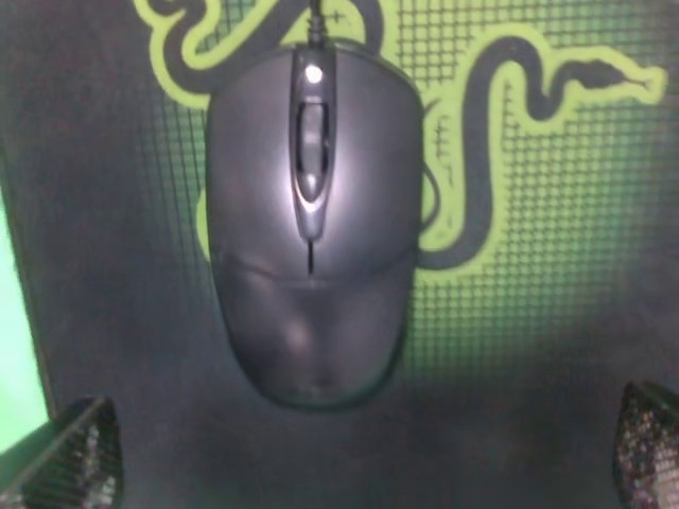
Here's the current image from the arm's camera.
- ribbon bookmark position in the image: not in this picture
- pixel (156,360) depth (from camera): 21.5 centimetres
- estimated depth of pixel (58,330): 21.1 centimetres
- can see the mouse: yes
